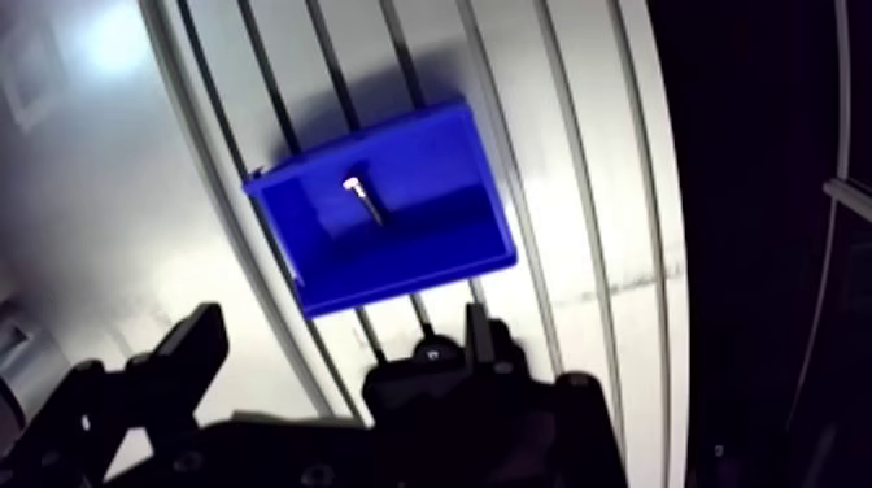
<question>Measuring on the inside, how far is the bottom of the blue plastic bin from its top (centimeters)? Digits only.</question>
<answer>7.0</answer>
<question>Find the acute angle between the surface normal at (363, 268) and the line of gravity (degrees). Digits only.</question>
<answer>82</answer>
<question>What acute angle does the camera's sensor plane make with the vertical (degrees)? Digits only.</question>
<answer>66</answer>
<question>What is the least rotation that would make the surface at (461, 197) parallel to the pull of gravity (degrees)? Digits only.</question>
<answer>85</answer>
